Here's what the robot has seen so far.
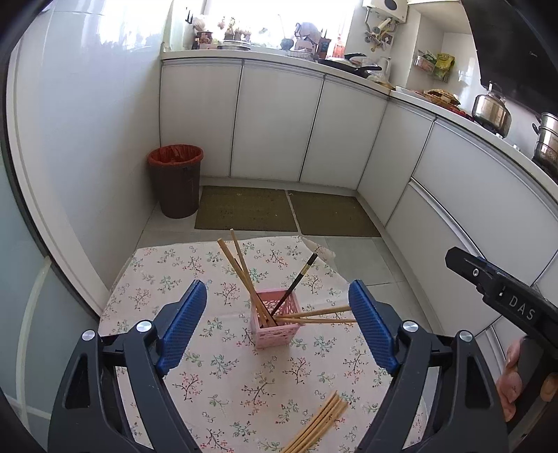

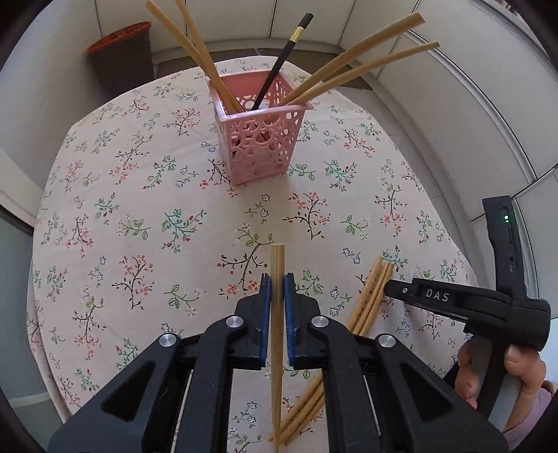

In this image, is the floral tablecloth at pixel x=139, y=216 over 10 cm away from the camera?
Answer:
yes
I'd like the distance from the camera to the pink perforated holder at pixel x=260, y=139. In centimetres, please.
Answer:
18.3
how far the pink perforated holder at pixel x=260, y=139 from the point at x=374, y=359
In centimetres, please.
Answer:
18.3
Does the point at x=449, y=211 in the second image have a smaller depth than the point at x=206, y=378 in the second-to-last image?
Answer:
no
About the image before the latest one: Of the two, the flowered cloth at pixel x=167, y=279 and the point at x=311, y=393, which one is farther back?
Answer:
flowered cloth at pixel x=167, y=279
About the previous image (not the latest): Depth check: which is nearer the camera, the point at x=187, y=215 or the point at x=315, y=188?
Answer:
point at x=187, y=215
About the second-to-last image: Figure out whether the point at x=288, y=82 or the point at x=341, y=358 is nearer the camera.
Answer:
point at x=341, y=358
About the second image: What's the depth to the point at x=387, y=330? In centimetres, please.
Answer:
20.1
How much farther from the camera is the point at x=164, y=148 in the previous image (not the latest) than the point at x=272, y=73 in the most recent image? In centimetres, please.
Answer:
72.8
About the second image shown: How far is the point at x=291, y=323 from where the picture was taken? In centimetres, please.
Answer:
8.1
